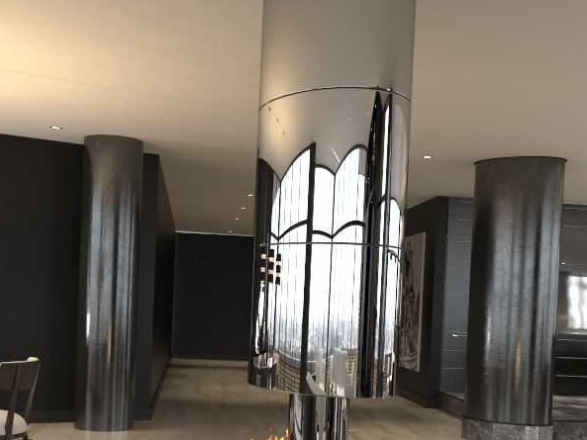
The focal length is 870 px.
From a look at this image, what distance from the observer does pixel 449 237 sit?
442 inches

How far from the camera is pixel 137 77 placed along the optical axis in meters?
6.09

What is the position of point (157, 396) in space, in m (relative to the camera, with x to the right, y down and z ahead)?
(-1.67, 2.15, 10.56)

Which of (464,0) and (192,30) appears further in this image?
(192,30)

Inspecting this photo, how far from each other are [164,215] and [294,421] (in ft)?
26.4

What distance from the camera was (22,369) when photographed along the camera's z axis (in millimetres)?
5620

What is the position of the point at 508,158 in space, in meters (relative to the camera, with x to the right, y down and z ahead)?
(2.03, -0.57, 8.39)

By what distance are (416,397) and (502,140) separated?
4972 millimetres

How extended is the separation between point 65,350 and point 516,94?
4946mm

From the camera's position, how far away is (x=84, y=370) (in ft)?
26.3

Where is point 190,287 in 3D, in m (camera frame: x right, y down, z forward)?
(-2.23, 1.46, 18.95)

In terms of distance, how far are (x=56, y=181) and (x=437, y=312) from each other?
5.09m

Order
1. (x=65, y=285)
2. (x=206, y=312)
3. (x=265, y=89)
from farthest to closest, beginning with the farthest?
(x=206, y=312) → (x=65, y=285) → (x=265, y=89)

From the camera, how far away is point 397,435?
8.46 m

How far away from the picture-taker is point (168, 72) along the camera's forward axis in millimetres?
5927

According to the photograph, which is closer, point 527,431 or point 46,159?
point 527,431

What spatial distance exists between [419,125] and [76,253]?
143 inches

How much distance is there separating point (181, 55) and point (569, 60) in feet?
7.58

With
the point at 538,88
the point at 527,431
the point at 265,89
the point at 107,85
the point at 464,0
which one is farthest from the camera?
the point at 527,431

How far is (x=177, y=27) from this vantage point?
497 centimetres

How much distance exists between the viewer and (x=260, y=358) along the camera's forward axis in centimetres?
359

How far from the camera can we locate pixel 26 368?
5658 millimetres

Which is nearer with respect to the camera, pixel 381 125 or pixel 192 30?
pixel 381 125
